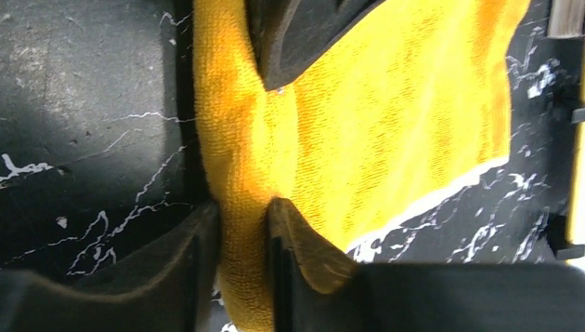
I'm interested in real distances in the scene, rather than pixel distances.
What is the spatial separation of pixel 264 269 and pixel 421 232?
15.3 centimetres

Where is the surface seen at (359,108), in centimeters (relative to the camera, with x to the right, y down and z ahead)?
(3.0, -2.6, 18.1)

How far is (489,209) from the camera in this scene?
334mm

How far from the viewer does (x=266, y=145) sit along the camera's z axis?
0.142 meters

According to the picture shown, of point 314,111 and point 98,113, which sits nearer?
point 98,113

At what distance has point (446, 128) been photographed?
232 mm

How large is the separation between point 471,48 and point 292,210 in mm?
173

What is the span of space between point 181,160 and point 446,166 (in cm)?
16.0

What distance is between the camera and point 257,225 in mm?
141

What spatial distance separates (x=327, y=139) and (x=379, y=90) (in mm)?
40

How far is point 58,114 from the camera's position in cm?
11.0

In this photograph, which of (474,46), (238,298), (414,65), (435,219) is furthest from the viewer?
(435,219)

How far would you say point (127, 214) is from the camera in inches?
5.08

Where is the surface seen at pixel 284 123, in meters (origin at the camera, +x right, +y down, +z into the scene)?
(-0.003, -0.016, 0.148)

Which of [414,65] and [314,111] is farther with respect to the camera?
[414,65]

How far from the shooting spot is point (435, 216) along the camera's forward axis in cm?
27.3

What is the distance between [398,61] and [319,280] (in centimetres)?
14.6

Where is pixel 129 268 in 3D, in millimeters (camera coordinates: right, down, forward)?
(-33, 21, 79)

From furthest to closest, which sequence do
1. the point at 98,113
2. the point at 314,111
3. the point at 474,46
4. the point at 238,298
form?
1. the point at 474,46
2. the point at 314,111
3. the point at 238,298
4. the point at 98,113

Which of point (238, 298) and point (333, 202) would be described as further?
point (333, 202)

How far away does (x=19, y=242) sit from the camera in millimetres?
109

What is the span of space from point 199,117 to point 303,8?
0.164ft

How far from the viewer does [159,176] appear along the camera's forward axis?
0.134m
